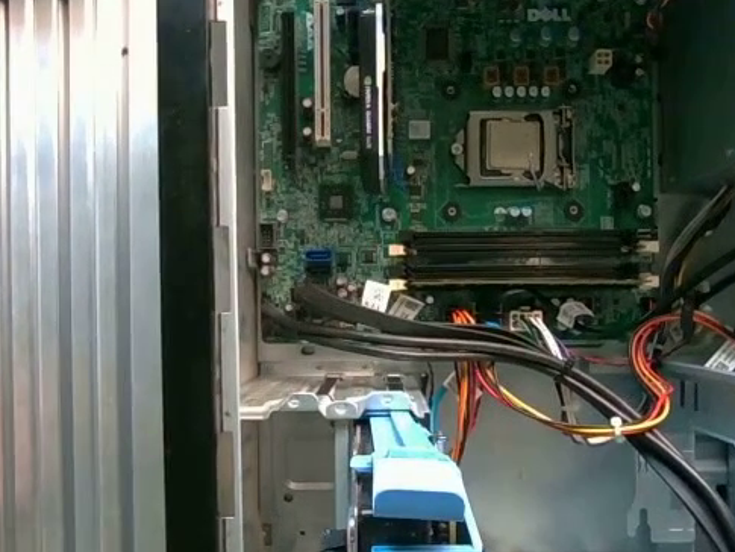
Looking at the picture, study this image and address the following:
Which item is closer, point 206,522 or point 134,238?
point 206,522

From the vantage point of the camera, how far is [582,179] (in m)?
0.373

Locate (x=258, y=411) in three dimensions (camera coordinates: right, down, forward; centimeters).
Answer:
(-4.3, 5.4, 23.4)

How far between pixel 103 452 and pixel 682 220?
40.4cm

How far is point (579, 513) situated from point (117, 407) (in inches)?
12.25

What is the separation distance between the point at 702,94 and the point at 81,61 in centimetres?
38.4

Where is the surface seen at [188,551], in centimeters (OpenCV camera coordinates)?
(-6.5, 9.9, 20.9)

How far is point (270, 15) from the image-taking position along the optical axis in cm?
38.2

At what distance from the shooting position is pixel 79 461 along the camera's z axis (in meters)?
0.387

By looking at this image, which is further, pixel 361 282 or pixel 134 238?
pixel 134 238

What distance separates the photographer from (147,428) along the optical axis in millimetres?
388

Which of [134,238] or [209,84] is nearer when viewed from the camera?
[209,84]

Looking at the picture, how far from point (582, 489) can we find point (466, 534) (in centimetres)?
30.6

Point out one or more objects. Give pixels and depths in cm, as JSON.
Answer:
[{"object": "disk", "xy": [412, 499], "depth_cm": 11.1}]

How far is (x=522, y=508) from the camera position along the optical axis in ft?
1.246

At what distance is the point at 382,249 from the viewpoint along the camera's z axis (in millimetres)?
372

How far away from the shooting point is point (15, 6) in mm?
407

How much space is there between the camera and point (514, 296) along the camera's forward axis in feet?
1.140
